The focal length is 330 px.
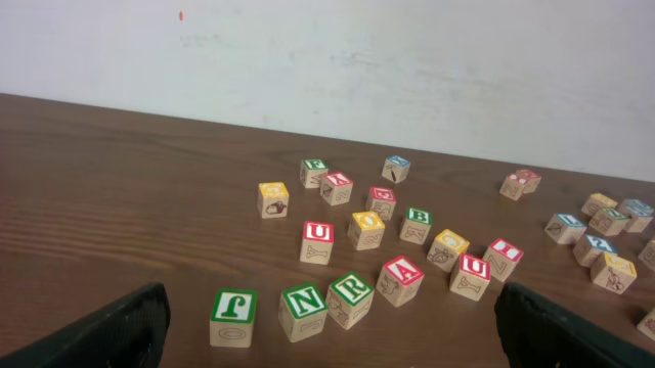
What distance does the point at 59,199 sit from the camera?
355 mm

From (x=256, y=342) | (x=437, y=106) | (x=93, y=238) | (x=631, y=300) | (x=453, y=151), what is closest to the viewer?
(x=256, y=342)

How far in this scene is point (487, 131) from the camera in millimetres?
635

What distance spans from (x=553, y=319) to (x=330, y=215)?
1.137 feet

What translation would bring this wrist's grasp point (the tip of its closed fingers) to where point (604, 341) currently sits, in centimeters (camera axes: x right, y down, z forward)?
(5.3, -0.4, -3.2)

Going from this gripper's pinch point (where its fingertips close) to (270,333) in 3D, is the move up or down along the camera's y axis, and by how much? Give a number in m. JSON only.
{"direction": "down", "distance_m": 0.086}

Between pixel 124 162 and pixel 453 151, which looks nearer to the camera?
pixel 124 162

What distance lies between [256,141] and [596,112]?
0.637 metres

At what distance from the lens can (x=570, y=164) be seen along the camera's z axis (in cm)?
68.4

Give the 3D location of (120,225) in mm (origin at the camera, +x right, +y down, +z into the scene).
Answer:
(-215, 42, 338)

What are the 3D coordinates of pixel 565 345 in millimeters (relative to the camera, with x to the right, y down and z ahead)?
(47, 32, 66)

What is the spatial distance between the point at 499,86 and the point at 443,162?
0.540 ft

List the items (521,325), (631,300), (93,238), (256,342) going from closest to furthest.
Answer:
(521,325) → (256,342) → (93,238) → (631,300)

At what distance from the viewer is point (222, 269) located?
1.025ft

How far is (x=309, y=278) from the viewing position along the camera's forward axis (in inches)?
12.63

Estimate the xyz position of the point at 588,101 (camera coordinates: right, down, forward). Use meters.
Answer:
(0.483, -0.155, 0.614)

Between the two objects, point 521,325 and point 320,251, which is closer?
point 521,325

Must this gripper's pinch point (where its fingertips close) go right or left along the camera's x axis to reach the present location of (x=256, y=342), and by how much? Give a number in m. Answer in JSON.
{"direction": "left", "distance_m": 0.056}

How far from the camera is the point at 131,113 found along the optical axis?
56.9cm

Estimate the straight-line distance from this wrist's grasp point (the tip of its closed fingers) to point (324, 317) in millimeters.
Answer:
184

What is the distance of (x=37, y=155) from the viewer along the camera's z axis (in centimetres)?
41.6

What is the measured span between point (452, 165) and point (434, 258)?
0.975ft

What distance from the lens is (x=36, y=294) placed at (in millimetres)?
259

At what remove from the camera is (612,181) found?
68.2cm

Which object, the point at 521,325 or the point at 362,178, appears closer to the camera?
the point at 521,325

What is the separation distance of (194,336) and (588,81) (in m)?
0.730

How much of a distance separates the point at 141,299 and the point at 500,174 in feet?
2.123
